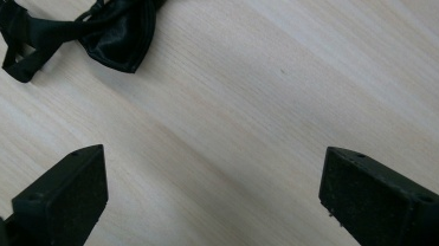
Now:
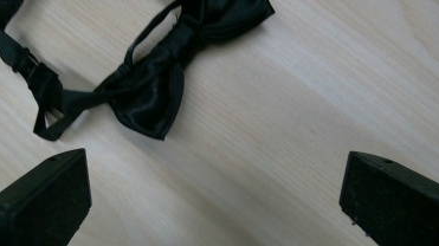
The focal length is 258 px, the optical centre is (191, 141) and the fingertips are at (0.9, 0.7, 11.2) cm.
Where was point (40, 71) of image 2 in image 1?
[9, 6]
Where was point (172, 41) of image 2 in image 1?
out of view
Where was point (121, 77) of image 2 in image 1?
[92, 13]
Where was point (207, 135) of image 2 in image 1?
[180, 75]
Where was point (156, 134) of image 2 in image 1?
[126, 67]
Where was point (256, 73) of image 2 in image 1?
[227, 14]
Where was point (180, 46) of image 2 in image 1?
out of view
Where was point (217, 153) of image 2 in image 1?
[190, 92]
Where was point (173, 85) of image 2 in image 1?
[144, 21]
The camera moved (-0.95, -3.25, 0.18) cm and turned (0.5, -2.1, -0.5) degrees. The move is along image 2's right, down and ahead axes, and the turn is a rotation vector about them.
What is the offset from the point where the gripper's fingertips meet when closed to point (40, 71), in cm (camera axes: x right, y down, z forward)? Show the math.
Same point in image 1: (9, 6)
Lens distortion: small
Corrected for the turn = (9, 6) rotated by (-0.5, 2.1, 0.5) degrees = (25, 11)
Parallax in y = 11 - 71 = -60 px
Pixels from centre = 11 - 141 = -130 px
Depth = (focal length * move down - pixels from centre * move ahead) / parallax = (258 * (-3.25) - (-130) * 0.18) / (-60) = (-838.5 - (-23.4)) / (-60) = -815.1 / (-60) = 13.6 cm
Right of the camera = (x - centre x) * depth / focal length = (40 - 191) * 13.6 / 258 = -8.0 cm
Down from the camera = (y - centre y) * depth / focal length = (71 - 141) * 13.6 / 258 = -3.7 cm
Offset = (right, down, depth) - fingertips = (-8.0, -3.7, 13.6) - (0.9, 0.7, 11.2) = (-8.9, -4.4, 2.4) cm
Would closing now pinch that exact spot? no
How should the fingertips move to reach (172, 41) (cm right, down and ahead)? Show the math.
Same point in image 1: out of view, so can't triangulate
Depth ~ 13.4 cm
Right of the camera = (x - centre x) * depth / focal length = (172 - 191) * 13.4 / 258 = -1.0 cm
Down from the camera = (y - centre y) * depth / focal length = (41 - 141) * 13.4 / 258 = -5.2 cm
Offset = (right, down, depth) - fingertips = (-1.0, -5.2, 13.4) - (0.9, 0.7, 11.2) = (-1.9, -5.9, 2.2) cm
Would closing now pinch that exact spot? no
